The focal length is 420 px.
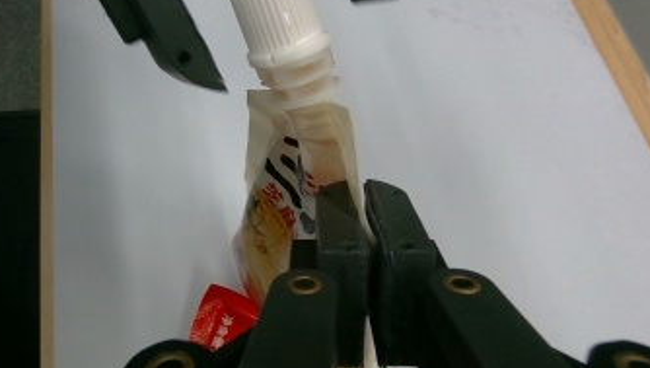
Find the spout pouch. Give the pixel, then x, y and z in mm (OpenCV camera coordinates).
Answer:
[292, 197], at (-10, 4, 125)

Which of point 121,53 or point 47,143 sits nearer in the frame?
point 47,143

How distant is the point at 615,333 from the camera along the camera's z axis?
31.1 cm

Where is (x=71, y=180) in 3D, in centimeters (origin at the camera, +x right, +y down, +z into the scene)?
(-15.6, -0.2, 25.7)

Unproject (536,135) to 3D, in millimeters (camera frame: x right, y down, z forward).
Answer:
(185, -43, 371)

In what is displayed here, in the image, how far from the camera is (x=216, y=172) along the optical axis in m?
0.283

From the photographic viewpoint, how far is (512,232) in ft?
1.063

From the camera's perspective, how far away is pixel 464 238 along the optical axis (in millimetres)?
311

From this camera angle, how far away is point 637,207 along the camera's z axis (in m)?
0.367

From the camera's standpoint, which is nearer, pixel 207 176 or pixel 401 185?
pixel 207 176

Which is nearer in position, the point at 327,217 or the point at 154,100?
the point at 327,217

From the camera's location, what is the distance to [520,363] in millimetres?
51

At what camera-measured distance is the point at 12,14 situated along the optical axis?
3.250 feet

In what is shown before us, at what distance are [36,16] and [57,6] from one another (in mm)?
903

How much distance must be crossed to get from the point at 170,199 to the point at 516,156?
27.5cm

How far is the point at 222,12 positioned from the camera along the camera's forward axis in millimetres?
338

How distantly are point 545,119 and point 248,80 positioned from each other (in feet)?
0.869

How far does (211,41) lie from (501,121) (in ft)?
0.819
